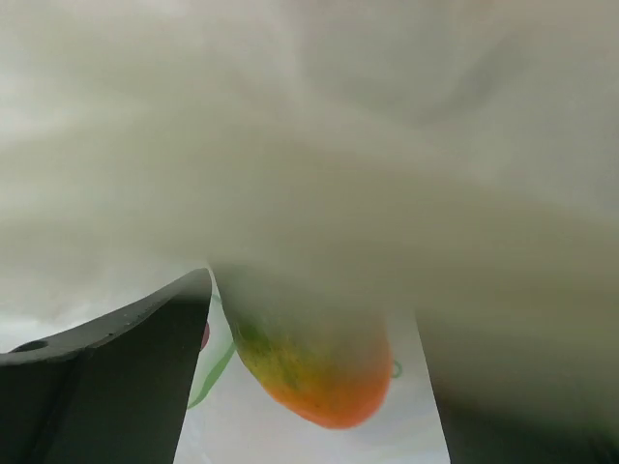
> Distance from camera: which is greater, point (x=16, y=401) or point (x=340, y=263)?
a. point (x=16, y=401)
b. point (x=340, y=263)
b. point (x=340, y=263)
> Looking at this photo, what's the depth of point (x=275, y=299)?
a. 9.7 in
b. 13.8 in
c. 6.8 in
c. 6.8 in
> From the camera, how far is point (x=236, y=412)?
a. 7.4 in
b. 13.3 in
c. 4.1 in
a. 7.4 in
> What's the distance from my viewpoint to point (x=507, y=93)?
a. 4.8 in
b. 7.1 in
b. 7.1 in
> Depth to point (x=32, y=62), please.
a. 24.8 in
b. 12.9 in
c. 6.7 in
c. 6.7 in
